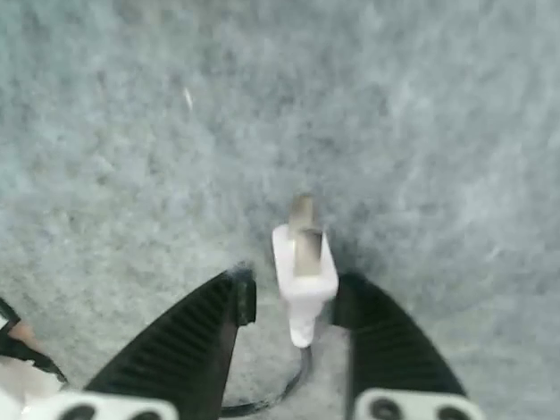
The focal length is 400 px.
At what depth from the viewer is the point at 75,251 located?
0.162m

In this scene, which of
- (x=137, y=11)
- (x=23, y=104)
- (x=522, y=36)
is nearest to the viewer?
(x=522, y=36)

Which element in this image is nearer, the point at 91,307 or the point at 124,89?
the point at 124,89

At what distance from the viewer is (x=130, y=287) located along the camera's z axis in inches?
6.45

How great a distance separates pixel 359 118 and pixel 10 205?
5.57 inches

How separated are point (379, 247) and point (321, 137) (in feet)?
0.115

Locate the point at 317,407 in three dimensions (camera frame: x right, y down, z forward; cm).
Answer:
(1.6, 8.3, 16.8)

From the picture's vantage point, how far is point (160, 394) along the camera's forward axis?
0.272 ft

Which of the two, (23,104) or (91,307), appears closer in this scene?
(23,104)

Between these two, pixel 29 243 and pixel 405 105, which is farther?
pixel 29 243

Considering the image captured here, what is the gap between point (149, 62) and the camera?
0.101 m

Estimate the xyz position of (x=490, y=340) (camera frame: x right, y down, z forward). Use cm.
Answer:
(6.0, 3.7, 11.4)

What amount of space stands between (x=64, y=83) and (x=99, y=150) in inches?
0.82

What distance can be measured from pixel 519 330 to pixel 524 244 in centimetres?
3.0

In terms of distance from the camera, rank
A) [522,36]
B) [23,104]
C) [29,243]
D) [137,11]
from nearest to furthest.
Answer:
[522,36], [137,11], [23,104], [29,243]

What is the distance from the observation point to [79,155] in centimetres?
12.9

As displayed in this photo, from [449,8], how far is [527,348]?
93 mm

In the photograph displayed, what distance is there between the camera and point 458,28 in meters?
0.074

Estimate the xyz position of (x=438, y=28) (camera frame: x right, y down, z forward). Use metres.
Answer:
(0.030, -0.034, 0.075)

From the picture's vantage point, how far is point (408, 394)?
80 mm

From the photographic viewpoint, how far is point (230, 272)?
13.5 centimetres

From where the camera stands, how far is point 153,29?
0.095 m

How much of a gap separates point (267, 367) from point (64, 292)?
0.324 feet
